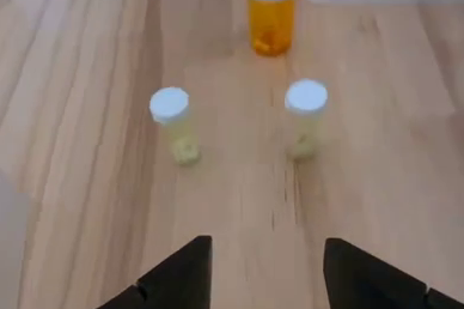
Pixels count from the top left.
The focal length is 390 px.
**If the bottle @ (275, 18) and the white cap @ (169, 103) traded places, would the white cap @ (169, 103) end up to the left or right of the bottle @ (275, 18)?**
right

**If the white cap @ (169, 103) is nudged a bit to the right in the camera view, does the horizontal gap between it and the bottle @ (275, 18) shrink?**
yes

**Reading the image line by line, starting at the top like a page of text, which of the white cap @ (169, 103) or the bottle @ (275, 18) comes later?**
the white cap

**Turn the image a quarter turn counterclockwise. Which of the white cap @ (169, 103) or the bottle @ (275, 18) would then be further left?**
the bottle

